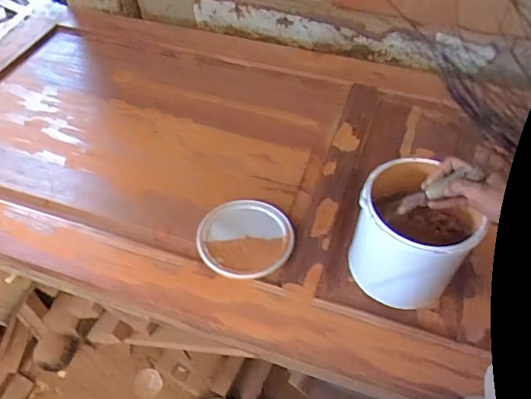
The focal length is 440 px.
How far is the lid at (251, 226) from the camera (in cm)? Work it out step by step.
Endpoints: (195, 238), (295, 238)
Real span ≈ 18.6 cm
Span in pixels = 295 - 195 = 100 px
Depth = focal length × real span / span in pixels = 440 × 18.6 / 100 = 81.8 cm
